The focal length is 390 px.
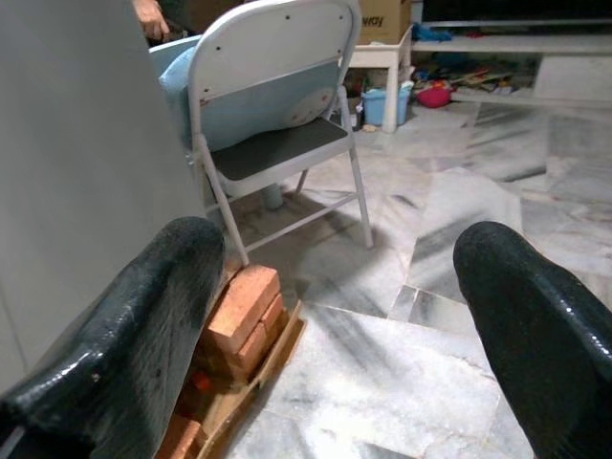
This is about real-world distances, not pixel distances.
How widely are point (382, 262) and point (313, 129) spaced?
430 millimetres

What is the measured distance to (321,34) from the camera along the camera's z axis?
2.644 feet

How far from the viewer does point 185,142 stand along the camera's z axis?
83.0 centimetres

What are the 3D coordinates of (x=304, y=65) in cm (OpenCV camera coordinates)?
(-0.4, -35.3, 84.6)

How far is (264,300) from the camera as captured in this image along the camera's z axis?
0.859 meters

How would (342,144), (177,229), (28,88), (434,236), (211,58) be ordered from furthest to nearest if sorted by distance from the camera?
(434,236) → (342,144) → (211,58) → (28,88) → (177,229)

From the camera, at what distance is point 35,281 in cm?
43.1

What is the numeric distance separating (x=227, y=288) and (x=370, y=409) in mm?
401

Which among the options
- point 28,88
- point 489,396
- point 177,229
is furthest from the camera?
point 489,396

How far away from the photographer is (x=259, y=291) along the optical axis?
849mm

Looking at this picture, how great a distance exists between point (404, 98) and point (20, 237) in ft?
5.343

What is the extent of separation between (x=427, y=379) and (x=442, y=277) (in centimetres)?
31.0

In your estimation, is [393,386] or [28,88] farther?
[393,386]

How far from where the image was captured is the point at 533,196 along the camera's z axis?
131.0cm

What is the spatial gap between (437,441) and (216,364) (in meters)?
0.481

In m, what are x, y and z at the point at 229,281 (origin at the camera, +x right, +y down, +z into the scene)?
(-0.175, 0.125, 0.873)

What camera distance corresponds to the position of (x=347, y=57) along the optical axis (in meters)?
0.912

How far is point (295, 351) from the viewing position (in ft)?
3.055

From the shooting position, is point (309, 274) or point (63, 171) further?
point (309, 274)

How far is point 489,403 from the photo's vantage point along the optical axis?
80.3 centimetres

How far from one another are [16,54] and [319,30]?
56.0 centimetres

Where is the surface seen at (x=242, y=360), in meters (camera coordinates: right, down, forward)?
(-0.134, 0.282, 0.809)
